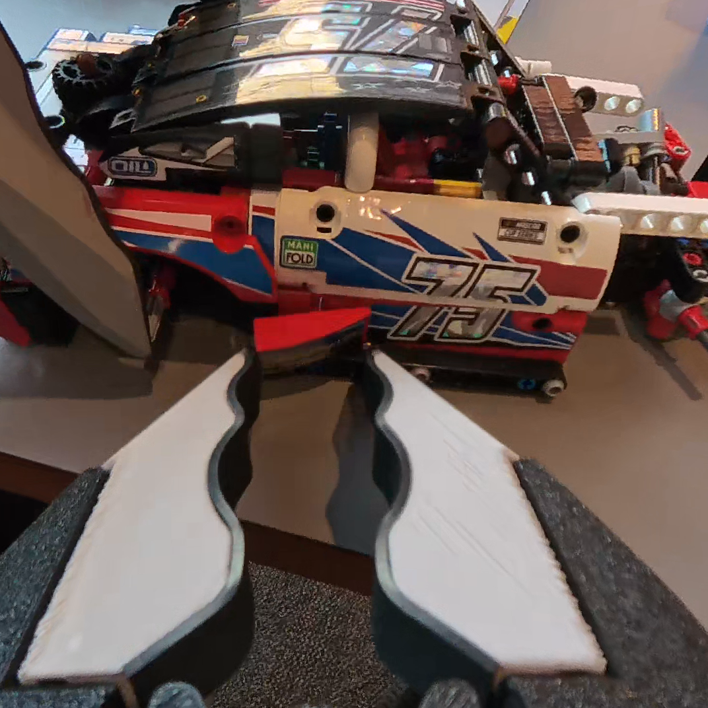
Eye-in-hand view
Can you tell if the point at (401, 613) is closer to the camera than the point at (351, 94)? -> yes
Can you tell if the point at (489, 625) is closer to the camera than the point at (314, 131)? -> yes
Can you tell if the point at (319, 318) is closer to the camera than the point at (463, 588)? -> no
